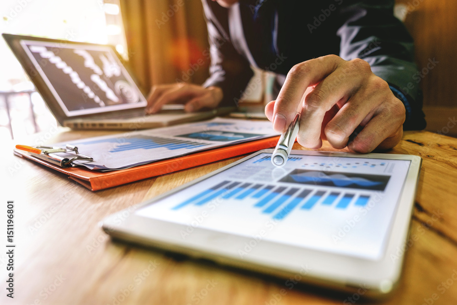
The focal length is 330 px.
The silver pen at (285, 143) and the white tablet at (289, 218) are 0.105 meters apart.
The clipboard metal clip at (56, 157) and the clipboard paper at (153, 167) are 0.102 meters apart.
The real-world width of the silver pen is close to 0.012 meters.
